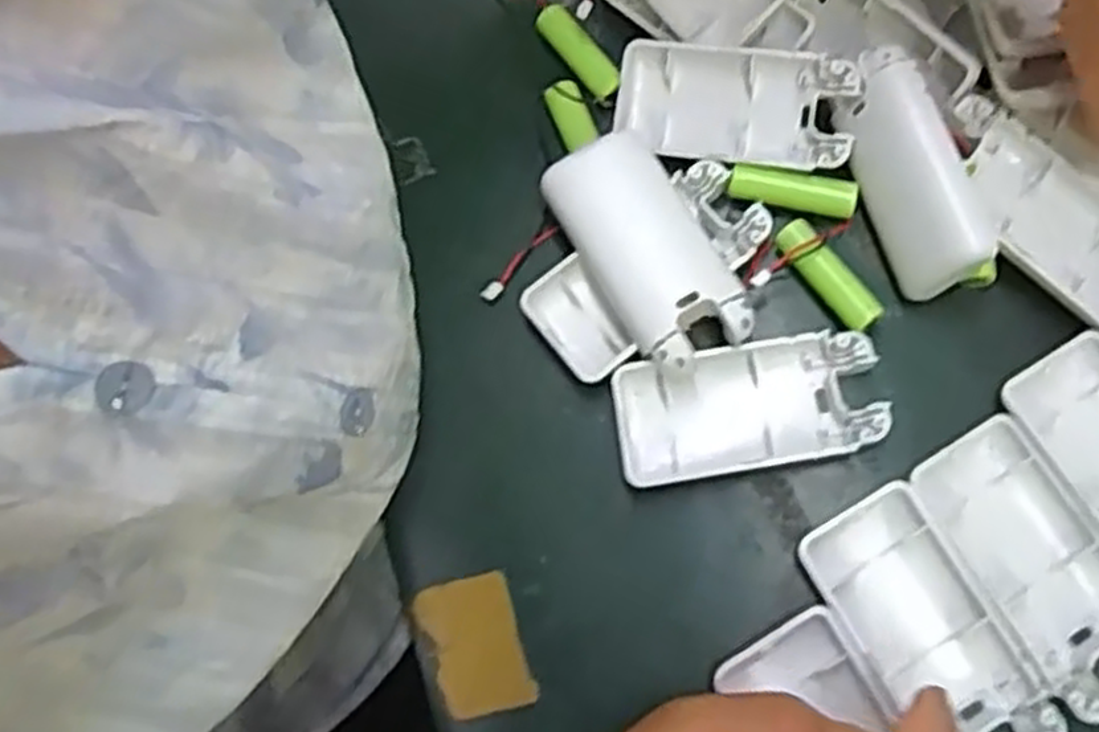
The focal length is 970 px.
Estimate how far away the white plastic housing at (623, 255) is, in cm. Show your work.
Edges: (566, 156), (689, 357)
Physical span ≈ 8.9 cm
Apparent span = √((689 - 566)² + (357 - 156)²) = 236 px
Depth = focal length · physical span / apparent span = 970 · 8.9 / 236 = 36.6 cm
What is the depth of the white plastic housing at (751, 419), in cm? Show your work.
Edges: (617, 444), (886, 402)
Physical span ≈ 10.0 cm
Apparent span = √((886 - 617)² + (444 - 402)²) = 272 px
Depth = focal length · physical span / apparent span = 970 · 10.0 / 272 = 35.7 cm
